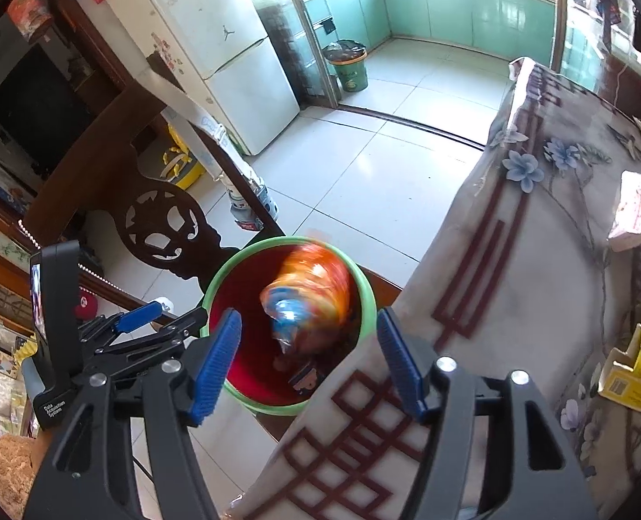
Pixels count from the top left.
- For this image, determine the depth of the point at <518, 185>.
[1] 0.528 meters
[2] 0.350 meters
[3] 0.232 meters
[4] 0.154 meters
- 3
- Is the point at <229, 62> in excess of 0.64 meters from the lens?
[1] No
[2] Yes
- 2
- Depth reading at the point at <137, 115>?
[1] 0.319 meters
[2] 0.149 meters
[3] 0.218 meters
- 1
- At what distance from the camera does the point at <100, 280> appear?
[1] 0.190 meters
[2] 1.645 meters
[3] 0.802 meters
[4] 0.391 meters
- 4
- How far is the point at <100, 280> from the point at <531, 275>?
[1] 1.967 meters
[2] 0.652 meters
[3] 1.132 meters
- 2
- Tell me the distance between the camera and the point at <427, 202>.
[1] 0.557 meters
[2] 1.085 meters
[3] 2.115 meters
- 2
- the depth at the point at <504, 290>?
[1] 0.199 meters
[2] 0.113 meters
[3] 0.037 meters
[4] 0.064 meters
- 1
